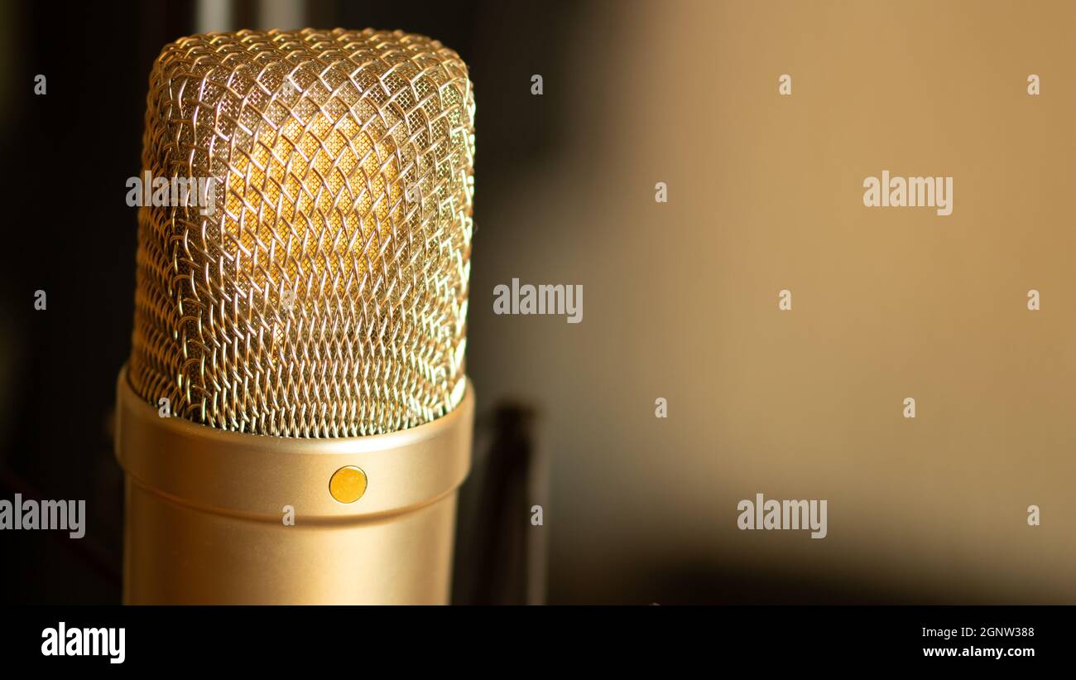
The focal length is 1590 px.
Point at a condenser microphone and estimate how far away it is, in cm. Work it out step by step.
Pixel: (297, 322)
Edge pixels: (280, 601), (319, 33)
Apparent size = sqrt((319 - 280)^2 + (601 - 33)^2) = 569 px
True size ≈ 8.8 cm
Distance from the camera = focal length * true size / apparent size = 1590 * 8.8 / 569 = 24.6 cm
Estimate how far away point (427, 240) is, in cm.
24.9
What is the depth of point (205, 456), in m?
0.245
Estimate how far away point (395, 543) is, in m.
0.252
